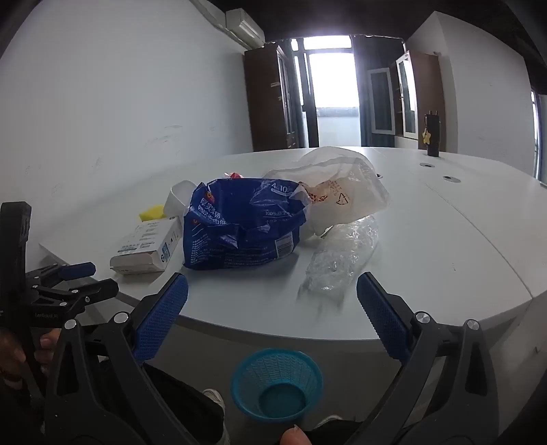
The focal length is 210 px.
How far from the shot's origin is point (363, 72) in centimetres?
251.3

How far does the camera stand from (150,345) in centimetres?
6.5

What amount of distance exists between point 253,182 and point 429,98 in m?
2.579

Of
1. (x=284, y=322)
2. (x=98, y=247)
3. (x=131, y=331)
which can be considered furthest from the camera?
(x=98, y=247)

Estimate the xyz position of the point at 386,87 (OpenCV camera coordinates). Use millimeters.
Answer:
(1752, -1991, 2404)

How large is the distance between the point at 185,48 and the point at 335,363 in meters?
2.211

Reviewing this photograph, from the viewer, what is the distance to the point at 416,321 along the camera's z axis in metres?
0.061

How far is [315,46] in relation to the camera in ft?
8.824

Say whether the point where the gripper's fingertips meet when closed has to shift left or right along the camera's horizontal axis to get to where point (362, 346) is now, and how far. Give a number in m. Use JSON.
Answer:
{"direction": "right", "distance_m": 0.073}

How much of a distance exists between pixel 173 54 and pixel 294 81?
2307 mm

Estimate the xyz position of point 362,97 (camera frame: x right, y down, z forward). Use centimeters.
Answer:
(145.0, -190.5, 271.7)

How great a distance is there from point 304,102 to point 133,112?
2998 millimetres

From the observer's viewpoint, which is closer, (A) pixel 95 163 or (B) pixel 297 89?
(A) pixel 95 163

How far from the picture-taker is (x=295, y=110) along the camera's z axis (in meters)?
3.030

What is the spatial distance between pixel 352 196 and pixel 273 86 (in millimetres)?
2533

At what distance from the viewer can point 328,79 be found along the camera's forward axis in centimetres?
292.9

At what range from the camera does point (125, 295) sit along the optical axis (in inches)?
7.94

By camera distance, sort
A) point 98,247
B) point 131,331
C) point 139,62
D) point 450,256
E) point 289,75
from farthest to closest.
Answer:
point 289,75, point 139,62, point 98,247, point 450,256, point 131,331

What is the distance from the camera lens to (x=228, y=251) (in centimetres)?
22.8

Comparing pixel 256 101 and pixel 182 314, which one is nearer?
pixel 182 314

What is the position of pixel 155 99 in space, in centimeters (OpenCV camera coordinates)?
(-72.4, -73.1, 100.6)

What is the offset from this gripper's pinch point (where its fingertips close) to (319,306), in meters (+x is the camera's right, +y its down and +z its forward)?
(0.043, 0.044, 0.046)

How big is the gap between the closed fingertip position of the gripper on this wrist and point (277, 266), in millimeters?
109

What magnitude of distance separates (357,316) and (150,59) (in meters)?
1.538

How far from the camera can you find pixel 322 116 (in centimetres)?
328.3

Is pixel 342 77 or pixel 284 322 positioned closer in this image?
pixel 284 322

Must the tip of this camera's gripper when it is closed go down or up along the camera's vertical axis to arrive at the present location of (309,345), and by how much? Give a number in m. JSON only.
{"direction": "down", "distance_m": 0.068}
